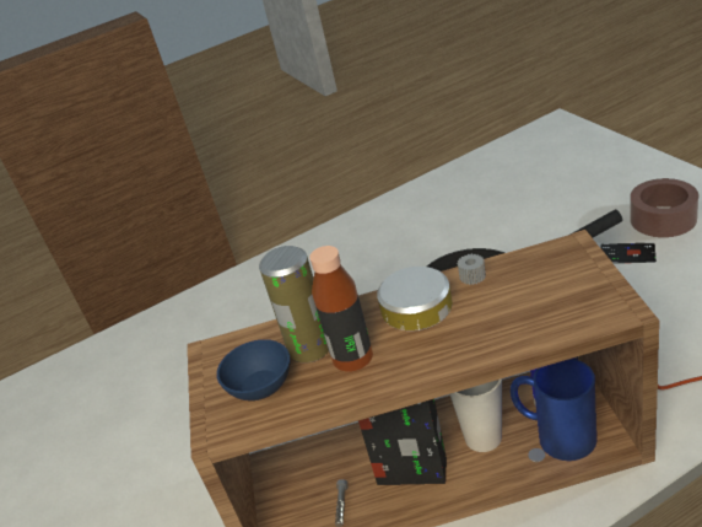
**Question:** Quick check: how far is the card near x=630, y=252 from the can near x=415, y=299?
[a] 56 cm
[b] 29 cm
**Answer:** a

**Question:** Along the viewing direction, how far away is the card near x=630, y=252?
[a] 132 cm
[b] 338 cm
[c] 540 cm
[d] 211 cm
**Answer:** a

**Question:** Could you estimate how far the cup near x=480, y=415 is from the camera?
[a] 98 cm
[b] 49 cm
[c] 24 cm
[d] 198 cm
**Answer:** a

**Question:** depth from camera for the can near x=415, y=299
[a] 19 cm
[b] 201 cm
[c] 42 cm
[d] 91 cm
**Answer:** d

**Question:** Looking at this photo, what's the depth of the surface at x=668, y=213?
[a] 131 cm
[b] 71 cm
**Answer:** a

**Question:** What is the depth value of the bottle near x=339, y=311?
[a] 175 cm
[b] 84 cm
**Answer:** b

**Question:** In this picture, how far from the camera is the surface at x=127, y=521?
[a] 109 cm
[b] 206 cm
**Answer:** a

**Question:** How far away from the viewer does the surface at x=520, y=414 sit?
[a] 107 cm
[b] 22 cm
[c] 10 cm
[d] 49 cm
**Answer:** a

